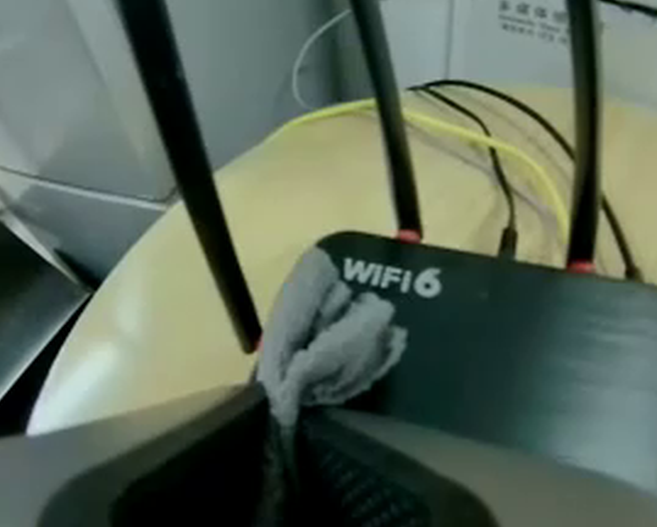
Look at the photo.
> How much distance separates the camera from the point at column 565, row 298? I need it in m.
0.140 m
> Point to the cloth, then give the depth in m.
column 328, row 333, 0.114 m
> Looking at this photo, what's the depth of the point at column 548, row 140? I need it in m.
0.260 m
